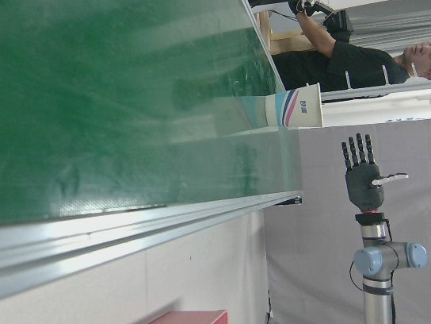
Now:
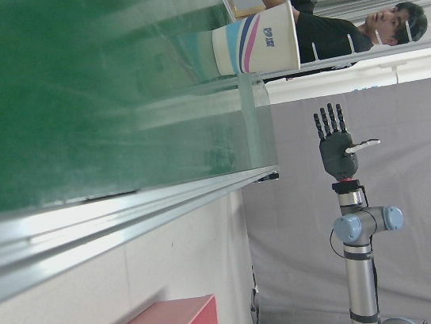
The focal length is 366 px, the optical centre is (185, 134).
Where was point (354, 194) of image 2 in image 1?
[378, 227]
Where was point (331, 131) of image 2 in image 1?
[358, 161]
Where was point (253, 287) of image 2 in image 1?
[268, 312]
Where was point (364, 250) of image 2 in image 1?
[384, 285]
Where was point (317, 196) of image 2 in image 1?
[340, 225]
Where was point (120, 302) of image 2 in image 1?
[138, 306]
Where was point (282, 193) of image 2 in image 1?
[304, 218]
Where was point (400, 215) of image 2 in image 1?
[424, 253]
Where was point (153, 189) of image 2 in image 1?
[182, 203]
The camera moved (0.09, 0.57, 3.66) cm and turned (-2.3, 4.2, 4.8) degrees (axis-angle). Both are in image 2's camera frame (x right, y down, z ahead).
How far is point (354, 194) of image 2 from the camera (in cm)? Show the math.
Match in image 1: (378, 227)
Lens distortion: small
Without the rotation = (378, 227) rotated by (2.3, -4.2, -4.8) degrees = (350, 194)
Parallax in x = 350 − 354 = -4 px, too small to triangulate
Estimated depth ≈ 118.0 cm
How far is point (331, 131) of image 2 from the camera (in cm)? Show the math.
Match in image 1: (358, 161)
Lens distortion: small
Without the rotation = (358, 161) rotated by (2.3, -4.2, -4.8) degrees = (327, 133)
Parallax in x = 327 − 331 = -4 px, too small to triangulate
Estimated depth ≈ 132.5 cm
